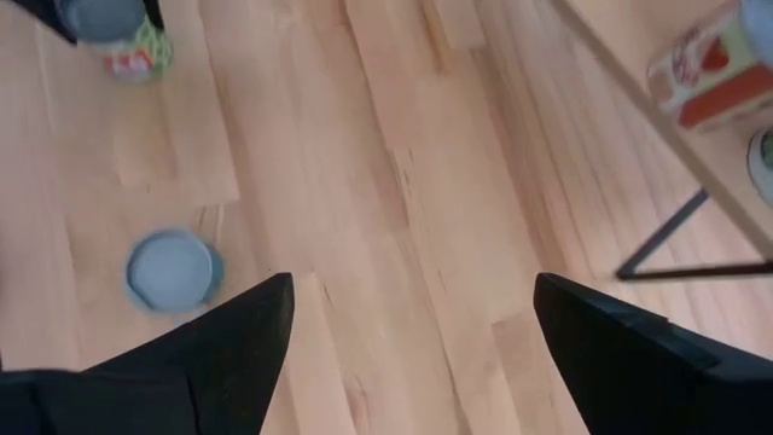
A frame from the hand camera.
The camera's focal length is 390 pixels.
On the wrist camera, does the arm need to shift up or down to be pointed dead at the tall can at (111, 24)? Up.
What forward advance puts the fingertips level with the tall can at (111, 24)? Give it in centimeters. 23.9 centimetres.
Is the tall can at (111, 24) left or right of the gripper, and by how much? Give it in centimeters. Left: 22.3 centimetres.
